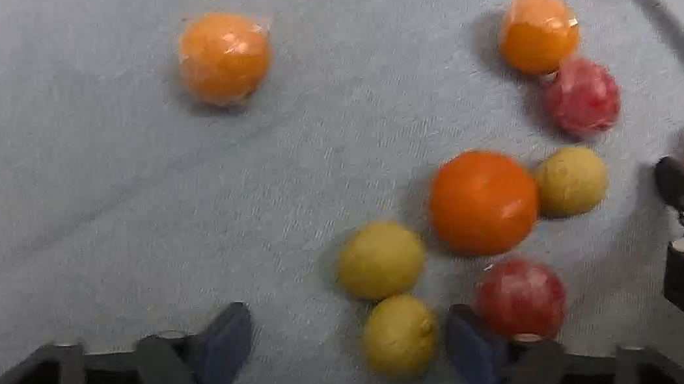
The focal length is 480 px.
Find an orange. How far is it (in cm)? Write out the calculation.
Position in the image: (483, 204)
Opposite edges: (429, 202), (538, 202)
Span in pixels = 538 - 429 = 109 px
Real span: about 3.7 cm
Depth = focal length * real span / span in pixels = 480 * 3.7 / 109 = 16.3 cm
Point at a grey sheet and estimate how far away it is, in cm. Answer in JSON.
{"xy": [38, 186], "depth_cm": 18.4}
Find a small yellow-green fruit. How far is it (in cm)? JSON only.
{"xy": [573, 177], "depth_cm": 15.8}
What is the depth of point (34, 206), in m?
0.180
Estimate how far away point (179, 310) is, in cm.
16.3
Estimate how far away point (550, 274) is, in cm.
14.0
